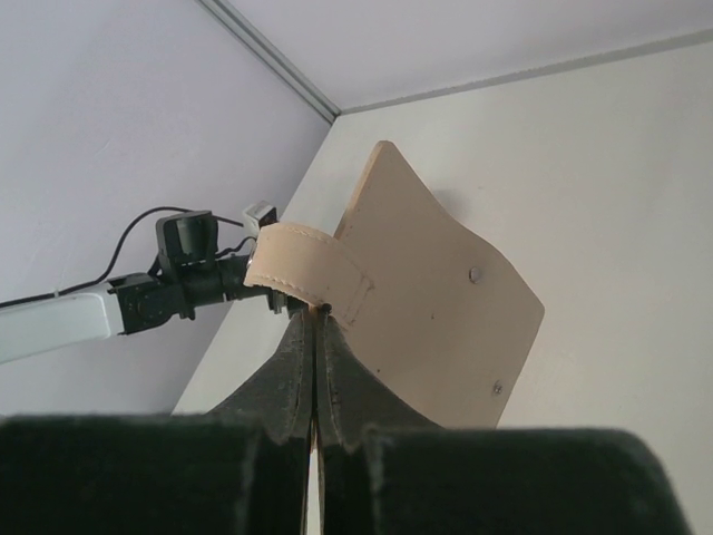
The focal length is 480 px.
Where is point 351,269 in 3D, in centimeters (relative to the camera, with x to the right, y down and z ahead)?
(-0.2, 0.1, 15.8)

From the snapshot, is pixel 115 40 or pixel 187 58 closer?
pixel 115 40

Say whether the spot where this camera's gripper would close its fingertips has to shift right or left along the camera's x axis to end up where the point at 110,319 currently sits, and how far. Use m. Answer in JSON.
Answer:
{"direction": "left", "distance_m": 0.261}

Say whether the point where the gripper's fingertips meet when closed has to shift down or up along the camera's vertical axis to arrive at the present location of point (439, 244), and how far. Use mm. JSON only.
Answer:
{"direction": "up", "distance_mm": 26}

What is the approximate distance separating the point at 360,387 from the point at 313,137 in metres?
0.996

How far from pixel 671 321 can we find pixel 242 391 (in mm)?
421

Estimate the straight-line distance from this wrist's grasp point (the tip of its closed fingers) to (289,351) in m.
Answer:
0.041

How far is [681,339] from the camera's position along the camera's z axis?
1.290ft

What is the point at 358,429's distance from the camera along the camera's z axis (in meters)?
0.068

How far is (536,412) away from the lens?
437 millimetres

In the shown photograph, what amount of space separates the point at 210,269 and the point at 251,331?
0.257 metres

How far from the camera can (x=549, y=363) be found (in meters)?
0.452

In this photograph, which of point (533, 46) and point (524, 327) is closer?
point (524, 327)

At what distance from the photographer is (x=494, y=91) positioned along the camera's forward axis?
0.700 metres

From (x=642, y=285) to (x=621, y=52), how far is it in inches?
12.14

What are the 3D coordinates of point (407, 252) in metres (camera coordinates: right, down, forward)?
(0.019, -0.006, 0.186)

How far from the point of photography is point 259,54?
3.009 ft

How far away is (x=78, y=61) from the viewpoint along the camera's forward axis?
74.7cm

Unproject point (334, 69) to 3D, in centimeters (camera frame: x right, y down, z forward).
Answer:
(-4.3, -37.2, 90.1)

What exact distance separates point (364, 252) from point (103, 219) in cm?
78.1

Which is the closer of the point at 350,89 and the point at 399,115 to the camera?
the point at 399,115

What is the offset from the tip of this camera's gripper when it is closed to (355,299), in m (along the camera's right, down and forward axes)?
(0.013, -0.006, 0.012)

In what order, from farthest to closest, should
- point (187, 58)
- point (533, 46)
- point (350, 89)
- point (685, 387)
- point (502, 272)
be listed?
point (350, 89), point (187, 58), point (533, 46), point (685, 387), point (502, 272)

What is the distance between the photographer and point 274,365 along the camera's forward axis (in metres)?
0.100

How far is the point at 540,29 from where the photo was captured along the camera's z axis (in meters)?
0.612

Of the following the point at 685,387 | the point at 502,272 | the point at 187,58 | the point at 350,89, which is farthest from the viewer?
the point at 350,89

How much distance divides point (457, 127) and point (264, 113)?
42.5 cm
